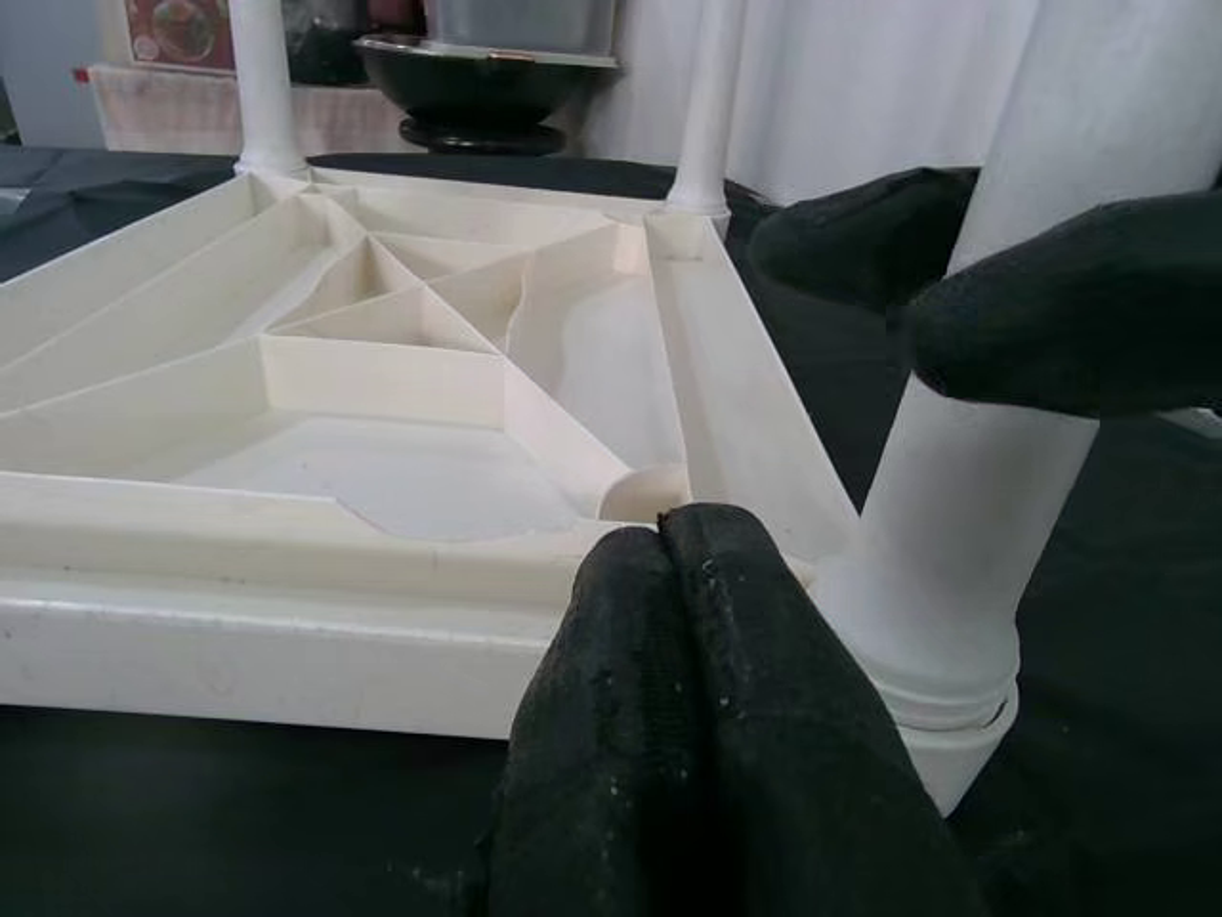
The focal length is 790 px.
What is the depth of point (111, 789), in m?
0.160
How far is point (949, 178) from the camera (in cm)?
14.1
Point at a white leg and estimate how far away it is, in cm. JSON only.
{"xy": [1114, 115], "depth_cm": 11.6}
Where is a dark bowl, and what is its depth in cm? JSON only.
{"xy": [455, 86], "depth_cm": 85.4}
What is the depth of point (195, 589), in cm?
16.8
